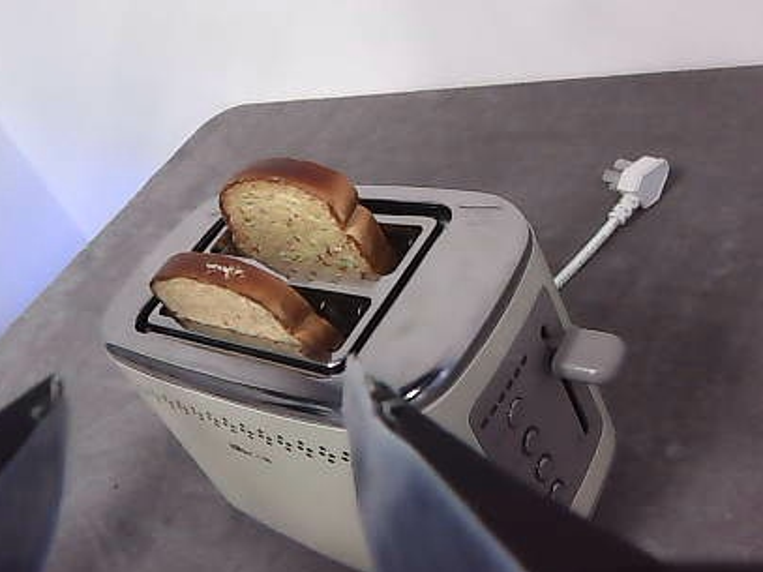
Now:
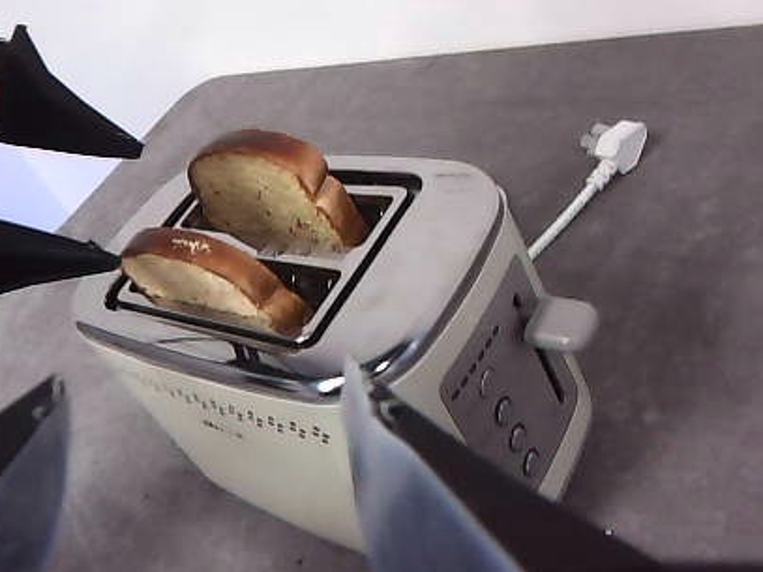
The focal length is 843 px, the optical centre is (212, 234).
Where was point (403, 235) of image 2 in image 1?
[433, 264]
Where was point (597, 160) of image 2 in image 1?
[619, 194]
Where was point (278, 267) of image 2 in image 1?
[308, 293]
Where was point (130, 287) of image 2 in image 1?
[160, 311]
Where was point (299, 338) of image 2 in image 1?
[330, 363]
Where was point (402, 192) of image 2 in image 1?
[431, 222]
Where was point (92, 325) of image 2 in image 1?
[124, 347]
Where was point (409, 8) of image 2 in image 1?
[431, 42]
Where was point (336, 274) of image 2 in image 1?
[366, 301]
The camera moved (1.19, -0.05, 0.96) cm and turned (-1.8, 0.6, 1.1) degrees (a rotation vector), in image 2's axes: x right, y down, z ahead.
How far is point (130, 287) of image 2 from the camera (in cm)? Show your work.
In image 1: (160, 311)
Lens distortion: small
Without the rotation = (160, 311) rotated by (1.8, -0.6, -1.1) degrees = (152, 285)
Disparity in x = 152 − 130 = 22 px
Pixels from centre = 152 − 212 = -60 px
Depth = (focal length × move right − pixels from centre × move ahead) ÷ disparity = (843 × 1.19 − (-60) × 0.96) ÷ 22 = (1003.17 − (-57.6)) ÷ 22 = 1060.77 ÷ 22 = 48.2 cm
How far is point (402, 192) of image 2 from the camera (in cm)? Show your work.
In image 1: (431, 222)
Lens distortion: small
Without the rotation = (431, 222) rotated by (1.8, -0.6, -1.1) degrees = (421, 191)
Disparity in x = 421 − 402 = 19 px
Pixels from centre = 421 − 212 = 209 px
Depth = (focal length × move right − pixels from centre × move ahead) ÷ disparity = (843 × 1.19 − 209 × 0.96) ÷ 19 = (1003.17 − 200.64) ÷ 19 = 802.53 ÷ 19 = 42.2 cm
